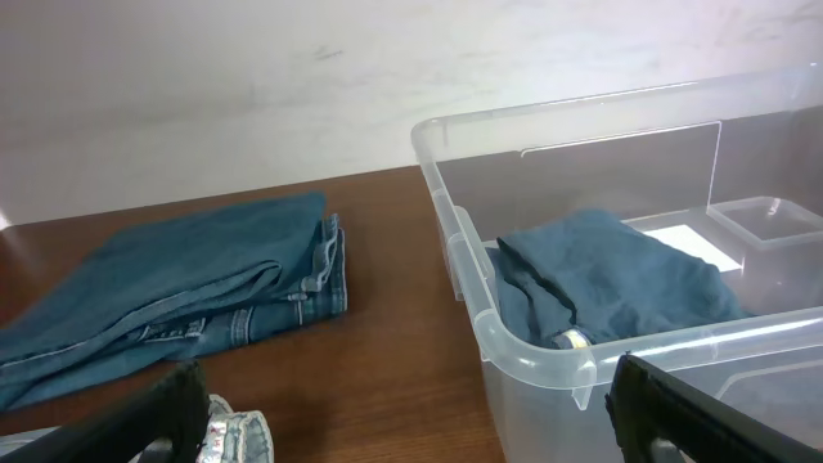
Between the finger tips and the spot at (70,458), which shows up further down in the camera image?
In the camera image, the spot at (70,458) appears further down.
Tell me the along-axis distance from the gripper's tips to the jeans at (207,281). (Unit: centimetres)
20.4 cm more.
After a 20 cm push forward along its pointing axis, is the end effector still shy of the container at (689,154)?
Yes
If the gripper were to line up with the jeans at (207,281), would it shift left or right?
Left, I think.
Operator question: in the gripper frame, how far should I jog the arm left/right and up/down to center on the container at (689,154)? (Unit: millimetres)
You'd move 269 mm right and 37 mm down.
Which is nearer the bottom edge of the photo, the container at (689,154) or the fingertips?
The fingertips are closer to the bottom edge than the container at (689,154).
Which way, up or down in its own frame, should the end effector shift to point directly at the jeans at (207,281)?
It's down.
